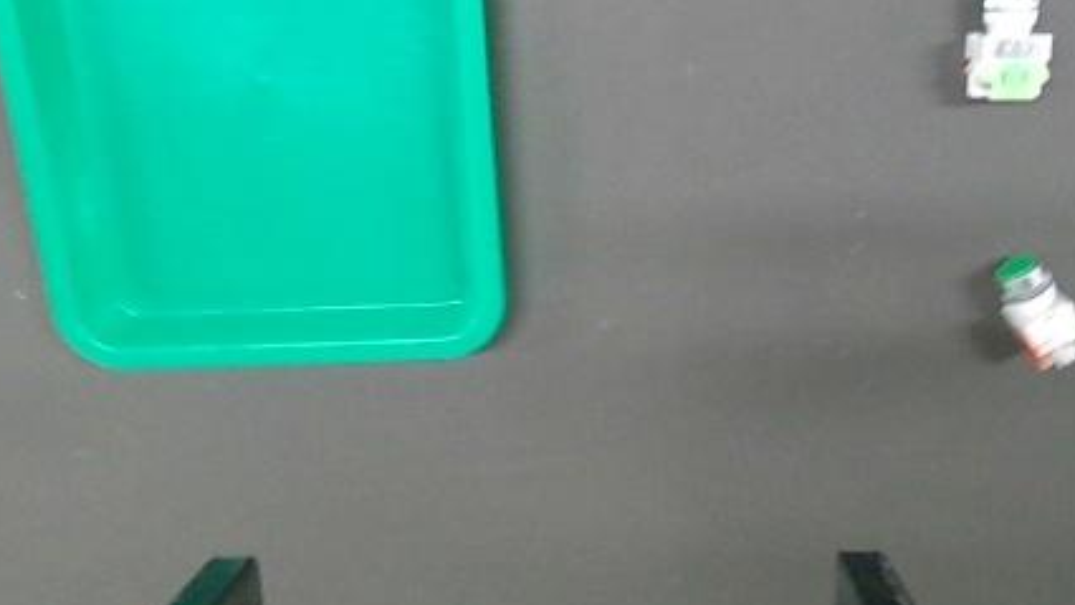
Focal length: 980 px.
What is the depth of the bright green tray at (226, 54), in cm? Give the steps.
True span ≈ 26.3 cm
Endpoints: (2, 71), (484, 35)
Apparent span = √((484 - 2)² + (71 - 35)²) = 483 px
Depth = focal length × true span / apparent span = 980 × 26.3 / 483 = 53.4 cm
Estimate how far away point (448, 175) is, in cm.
57.0
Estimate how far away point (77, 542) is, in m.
0.64
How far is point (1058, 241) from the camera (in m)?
0.58
